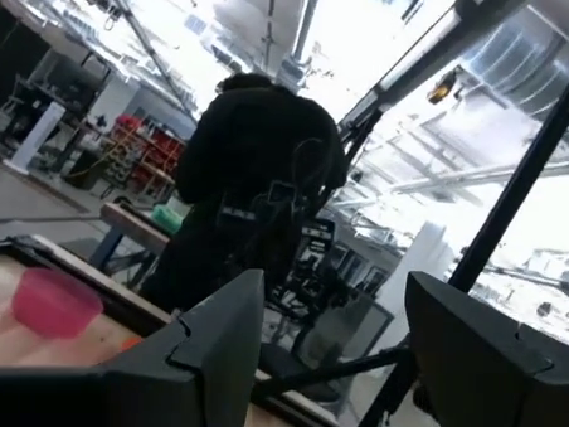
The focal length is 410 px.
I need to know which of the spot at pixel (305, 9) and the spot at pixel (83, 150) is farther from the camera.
spot at pixel (83, 150)

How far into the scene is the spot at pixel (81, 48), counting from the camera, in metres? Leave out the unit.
5.12

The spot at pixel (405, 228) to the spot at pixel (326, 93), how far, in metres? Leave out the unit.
1.96

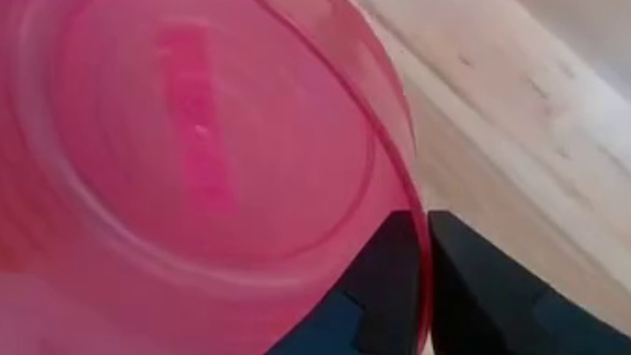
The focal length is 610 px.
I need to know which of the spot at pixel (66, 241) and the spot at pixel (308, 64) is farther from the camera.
spot at pixel (66, 241)

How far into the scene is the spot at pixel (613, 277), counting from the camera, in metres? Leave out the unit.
0.26

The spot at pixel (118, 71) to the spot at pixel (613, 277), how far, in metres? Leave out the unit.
0.23

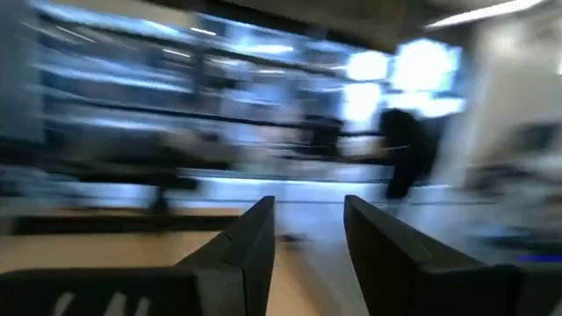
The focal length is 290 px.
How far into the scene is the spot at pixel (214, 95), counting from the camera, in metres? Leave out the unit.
3.19

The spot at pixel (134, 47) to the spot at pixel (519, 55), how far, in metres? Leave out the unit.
4.50

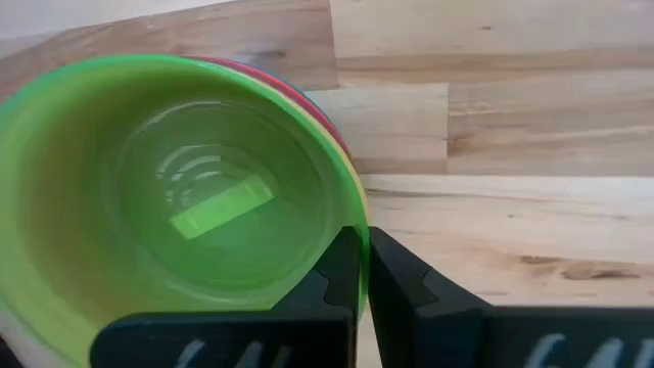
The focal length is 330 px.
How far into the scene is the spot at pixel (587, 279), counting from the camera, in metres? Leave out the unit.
0.16

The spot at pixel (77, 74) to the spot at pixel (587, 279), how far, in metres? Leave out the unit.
0.23

